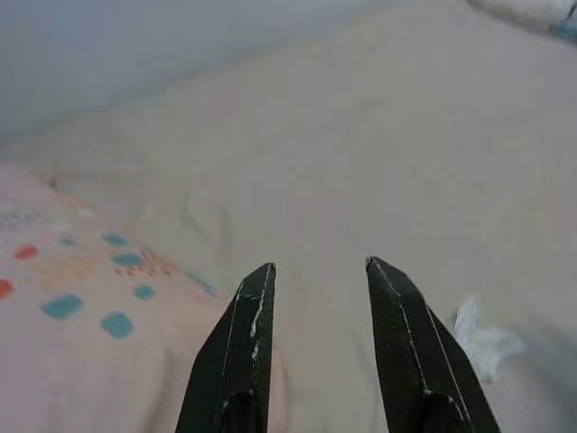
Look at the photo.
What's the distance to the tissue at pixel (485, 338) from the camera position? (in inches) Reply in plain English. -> In camera coordinates, the tissue at pixel (485, 338) has a depth of 12.3 in.
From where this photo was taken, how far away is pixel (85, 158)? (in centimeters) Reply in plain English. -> Pixel (85, 158) sits 78.5 cm from the camera.
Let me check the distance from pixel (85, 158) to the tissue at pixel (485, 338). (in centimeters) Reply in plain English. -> Going straight from pixel (85, 158) to the tissue at pixel (485, 338) covers 76.7 cm.
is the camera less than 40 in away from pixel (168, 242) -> yes
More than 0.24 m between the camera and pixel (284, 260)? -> yes
